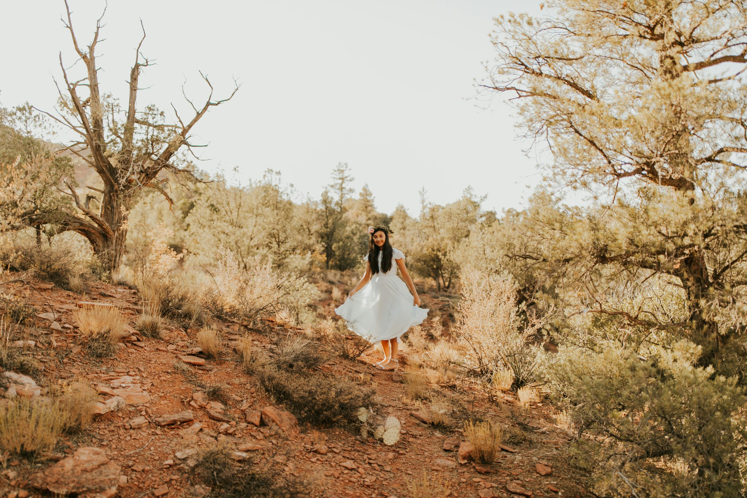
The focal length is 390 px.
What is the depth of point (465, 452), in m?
3.623
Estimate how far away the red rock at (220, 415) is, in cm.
352.1
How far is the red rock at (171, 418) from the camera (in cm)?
331.8
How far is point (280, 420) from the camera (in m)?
3.654
